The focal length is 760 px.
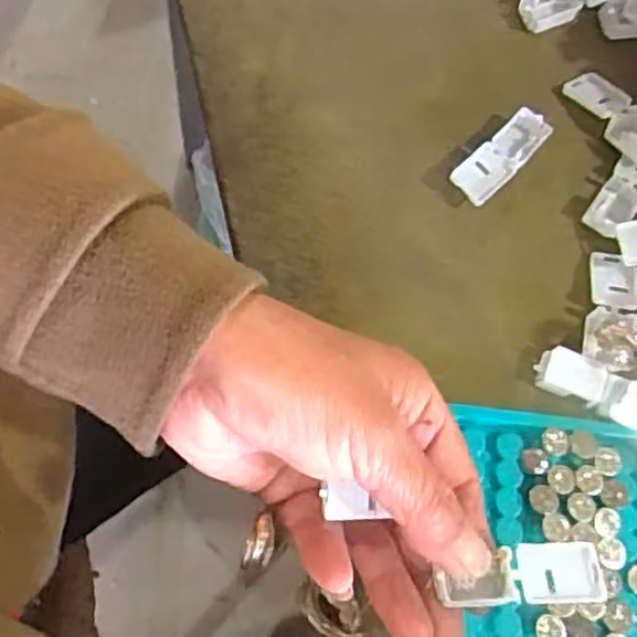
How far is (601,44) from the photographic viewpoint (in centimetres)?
38.3

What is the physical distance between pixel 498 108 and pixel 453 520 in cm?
20.9

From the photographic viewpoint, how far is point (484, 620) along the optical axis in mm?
293

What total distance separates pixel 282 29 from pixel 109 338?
205mm

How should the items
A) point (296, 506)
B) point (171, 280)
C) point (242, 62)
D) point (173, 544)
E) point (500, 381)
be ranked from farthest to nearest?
point (173, 544)
point (242, 62)
point (500, 381)
point (296, 506)
point (171, 280)

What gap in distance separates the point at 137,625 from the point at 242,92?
73.5 cm

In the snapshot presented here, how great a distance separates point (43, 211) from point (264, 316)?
7.7 centimetres

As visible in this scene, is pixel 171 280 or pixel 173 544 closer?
pixel 171 280

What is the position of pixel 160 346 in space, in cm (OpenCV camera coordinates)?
(-4.8, 0.8, 22.9)

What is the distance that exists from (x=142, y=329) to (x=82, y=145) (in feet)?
0.230

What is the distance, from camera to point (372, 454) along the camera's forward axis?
23.2 centimetres

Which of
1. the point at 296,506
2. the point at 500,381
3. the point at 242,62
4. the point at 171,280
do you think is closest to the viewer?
the point at 171,280

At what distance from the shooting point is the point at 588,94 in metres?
0.371

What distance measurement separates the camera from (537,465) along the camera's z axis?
12.17 inches

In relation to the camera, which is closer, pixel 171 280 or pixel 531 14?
pixel 171 280

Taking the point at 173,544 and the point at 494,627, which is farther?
the point at 173,544

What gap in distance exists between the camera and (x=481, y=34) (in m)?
0.379

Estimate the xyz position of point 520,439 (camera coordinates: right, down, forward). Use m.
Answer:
(0.081, 0.049, 0.313)

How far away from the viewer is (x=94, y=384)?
0.246m

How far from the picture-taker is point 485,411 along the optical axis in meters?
0.316

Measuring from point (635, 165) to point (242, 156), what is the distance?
0.180 meters

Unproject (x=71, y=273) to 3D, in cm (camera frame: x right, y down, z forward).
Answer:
(-7.8, -1.4, 23.4)

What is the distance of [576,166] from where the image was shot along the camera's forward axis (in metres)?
0.364
